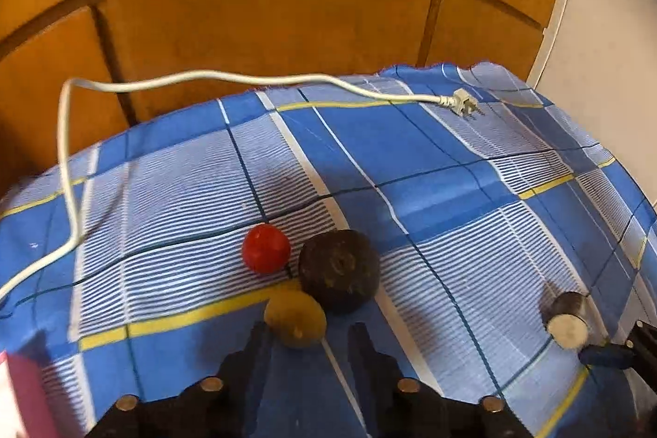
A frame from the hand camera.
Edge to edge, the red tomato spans 2.4 cm.
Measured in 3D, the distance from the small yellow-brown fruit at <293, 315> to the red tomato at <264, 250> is 3.7 cm.
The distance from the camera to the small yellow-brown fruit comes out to 12.2 cm.
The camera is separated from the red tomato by 14.1 cm.
